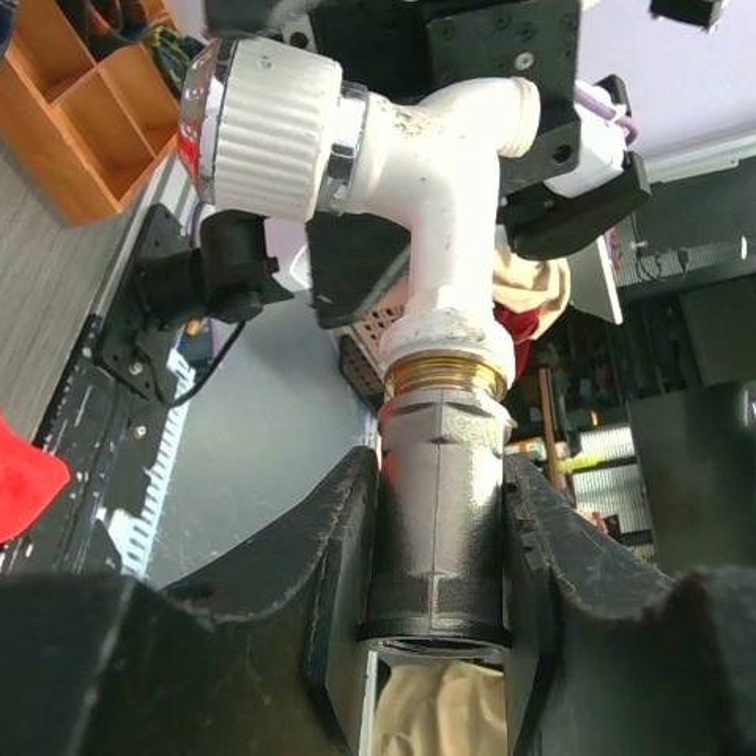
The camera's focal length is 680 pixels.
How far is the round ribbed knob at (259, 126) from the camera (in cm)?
13.2
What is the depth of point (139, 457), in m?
0.58
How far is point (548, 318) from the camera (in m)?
1.08
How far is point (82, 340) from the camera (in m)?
0.55
